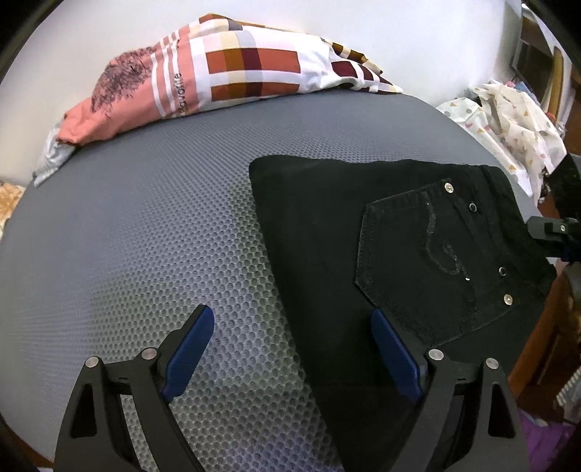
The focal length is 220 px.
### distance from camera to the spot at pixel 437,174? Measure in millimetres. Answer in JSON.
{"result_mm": 162}

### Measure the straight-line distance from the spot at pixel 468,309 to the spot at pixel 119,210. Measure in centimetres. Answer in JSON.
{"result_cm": 33.4}

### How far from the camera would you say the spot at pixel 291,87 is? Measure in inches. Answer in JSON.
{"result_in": 13.7}

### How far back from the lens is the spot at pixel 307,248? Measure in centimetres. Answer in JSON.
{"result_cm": 13.5}

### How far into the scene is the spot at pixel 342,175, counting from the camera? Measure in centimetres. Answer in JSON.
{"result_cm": 15.4}

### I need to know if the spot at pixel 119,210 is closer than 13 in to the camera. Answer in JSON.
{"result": true}

